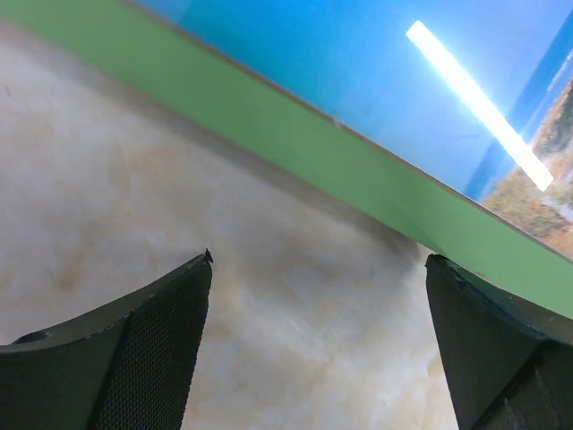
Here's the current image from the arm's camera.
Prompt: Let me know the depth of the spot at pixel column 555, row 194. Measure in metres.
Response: 0.147m.

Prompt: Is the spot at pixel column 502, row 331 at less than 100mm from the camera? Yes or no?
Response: Yes.

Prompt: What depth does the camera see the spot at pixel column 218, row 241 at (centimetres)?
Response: 15.5cm.

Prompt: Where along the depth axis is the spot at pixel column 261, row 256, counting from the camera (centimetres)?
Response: 15.6cm.

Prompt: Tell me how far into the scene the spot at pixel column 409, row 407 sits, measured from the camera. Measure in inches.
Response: 6.7in.

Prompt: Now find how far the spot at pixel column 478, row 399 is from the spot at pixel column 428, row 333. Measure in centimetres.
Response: 6.8cm.

